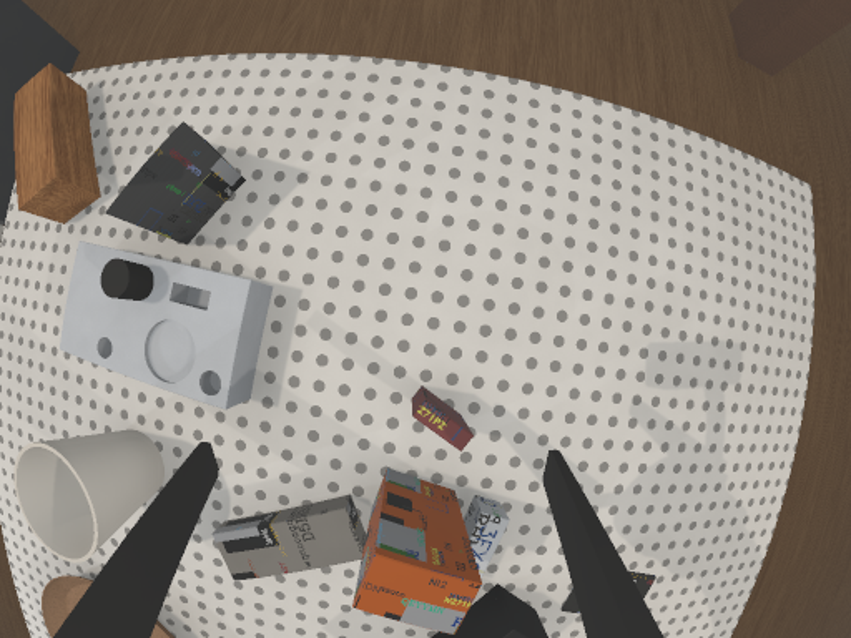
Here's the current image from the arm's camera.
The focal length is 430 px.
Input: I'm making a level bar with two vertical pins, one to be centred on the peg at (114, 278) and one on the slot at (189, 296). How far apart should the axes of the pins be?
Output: 45 millimeters.
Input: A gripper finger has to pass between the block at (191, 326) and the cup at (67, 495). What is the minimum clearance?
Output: 53 millimeters.
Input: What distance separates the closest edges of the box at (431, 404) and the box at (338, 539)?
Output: 89 millimeters.
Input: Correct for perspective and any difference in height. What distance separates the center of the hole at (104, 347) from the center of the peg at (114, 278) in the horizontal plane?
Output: 59 millimeters.
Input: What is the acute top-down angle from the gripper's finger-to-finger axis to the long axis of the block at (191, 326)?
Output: 12°.
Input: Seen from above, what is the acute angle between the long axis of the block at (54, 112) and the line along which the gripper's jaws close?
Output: 65°.
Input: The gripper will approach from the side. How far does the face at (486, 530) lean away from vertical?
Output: 89°.
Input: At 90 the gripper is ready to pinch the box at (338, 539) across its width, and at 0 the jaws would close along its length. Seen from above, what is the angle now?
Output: 17°.
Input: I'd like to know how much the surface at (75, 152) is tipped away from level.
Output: 90°.
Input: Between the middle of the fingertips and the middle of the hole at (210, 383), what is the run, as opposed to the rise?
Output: 124 millimeters.
